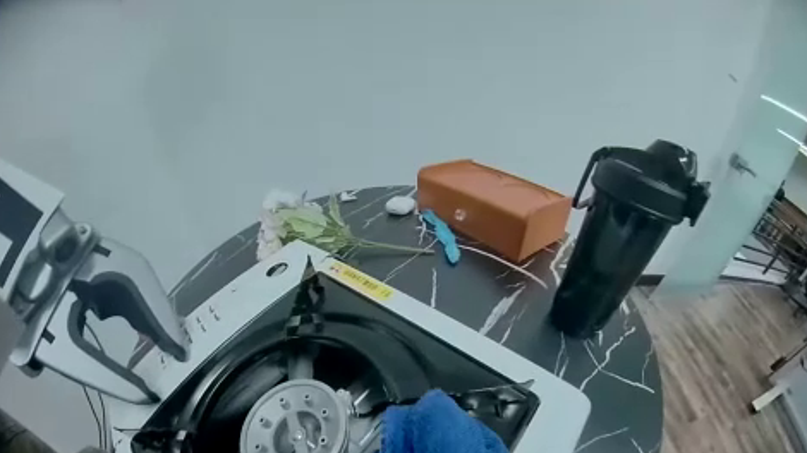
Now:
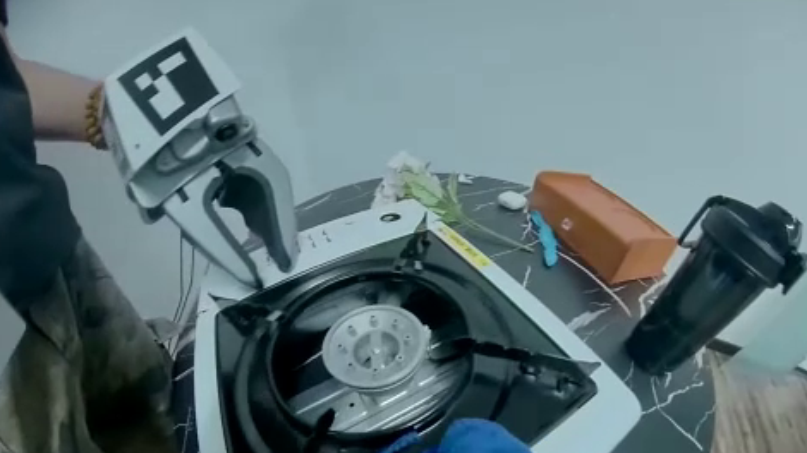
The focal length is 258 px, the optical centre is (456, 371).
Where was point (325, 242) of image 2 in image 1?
[214, 322]
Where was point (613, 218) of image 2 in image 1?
[503, 196]
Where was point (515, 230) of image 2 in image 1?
[411, 236]
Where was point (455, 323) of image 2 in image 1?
[371, 374]
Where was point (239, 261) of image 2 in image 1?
[127, 383]
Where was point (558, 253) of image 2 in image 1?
[460, 246]
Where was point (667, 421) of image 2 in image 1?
[611, 378]
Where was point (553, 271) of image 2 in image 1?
[460, 267]
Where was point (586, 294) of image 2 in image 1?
[498, 279]
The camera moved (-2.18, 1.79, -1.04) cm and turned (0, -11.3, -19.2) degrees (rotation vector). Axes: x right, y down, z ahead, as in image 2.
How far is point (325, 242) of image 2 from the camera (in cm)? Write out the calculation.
Same point in image 1: (214, 322)
Lens distortion: too large to triangulate
Estimated depth ≈ 22.1 cm
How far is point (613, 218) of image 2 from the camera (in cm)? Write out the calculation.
Same point in image 1: (503, 196)
Lens distortion: too large to triangulate
Estimated depth ≈ 33.6 cm
